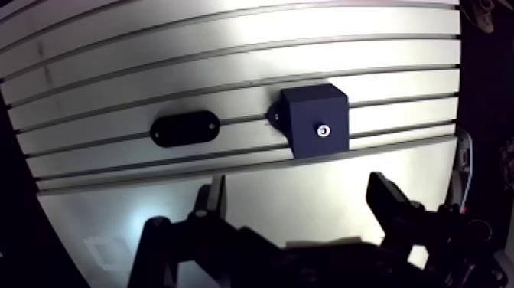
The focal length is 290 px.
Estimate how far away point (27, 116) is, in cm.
40.8
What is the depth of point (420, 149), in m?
0.436
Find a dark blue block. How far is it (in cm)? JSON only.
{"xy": [313, 122], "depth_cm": 35.2}
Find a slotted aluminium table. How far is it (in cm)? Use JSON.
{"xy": [229, 47], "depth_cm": 37.7}
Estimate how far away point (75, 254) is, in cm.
52.3
